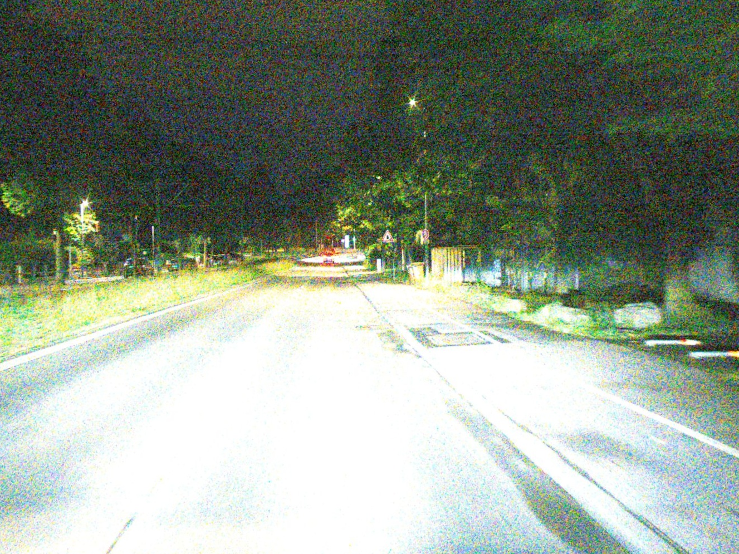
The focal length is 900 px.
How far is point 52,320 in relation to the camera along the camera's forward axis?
53.5ft

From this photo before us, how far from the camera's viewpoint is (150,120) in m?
70.1

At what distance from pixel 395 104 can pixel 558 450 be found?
49.2 meters

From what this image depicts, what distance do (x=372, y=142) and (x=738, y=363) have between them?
42627 millimetres

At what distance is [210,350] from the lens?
583 inches

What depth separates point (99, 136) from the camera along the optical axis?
49.1m

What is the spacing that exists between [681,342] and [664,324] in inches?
175

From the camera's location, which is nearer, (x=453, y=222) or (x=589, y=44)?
(x=589, y=44)

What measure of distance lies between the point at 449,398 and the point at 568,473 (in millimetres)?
3762

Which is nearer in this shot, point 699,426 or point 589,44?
point 589,44

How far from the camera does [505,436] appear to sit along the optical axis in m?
8.07

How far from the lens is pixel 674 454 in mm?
6731

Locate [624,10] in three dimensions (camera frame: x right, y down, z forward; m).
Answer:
(2.02, -2.02, 7.21)

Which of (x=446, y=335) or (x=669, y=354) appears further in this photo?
(x=446, y=335)

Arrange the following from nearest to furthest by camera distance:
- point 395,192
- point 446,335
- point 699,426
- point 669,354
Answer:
point 699,426 < point 669,354 < point 446,335 < point 395,192

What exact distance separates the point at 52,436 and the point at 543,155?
22.5 m

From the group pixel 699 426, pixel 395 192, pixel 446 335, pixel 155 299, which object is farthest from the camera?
pixel 395 192

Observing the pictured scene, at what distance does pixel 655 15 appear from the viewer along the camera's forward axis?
7.45 meters

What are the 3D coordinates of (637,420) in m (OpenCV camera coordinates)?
(2.36, 1.20, 8.04)

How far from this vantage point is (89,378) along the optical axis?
437 inches

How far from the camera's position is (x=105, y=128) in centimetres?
5123

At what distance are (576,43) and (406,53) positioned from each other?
474 inches

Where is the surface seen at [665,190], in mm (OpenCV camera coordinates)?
(6460, -1801, 19914)
